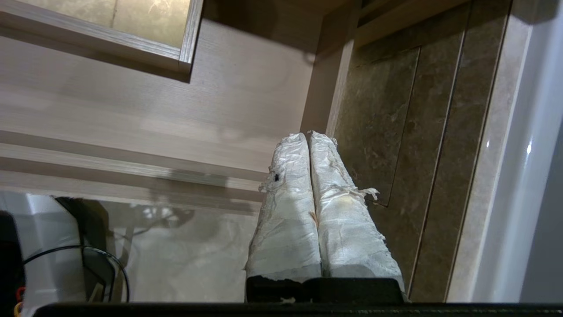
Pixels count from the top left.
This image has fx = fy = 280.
Estimate depth: the spot at pixel [407, 160]. I need it in centimetres. Return JSON.
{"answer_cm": 41.3}

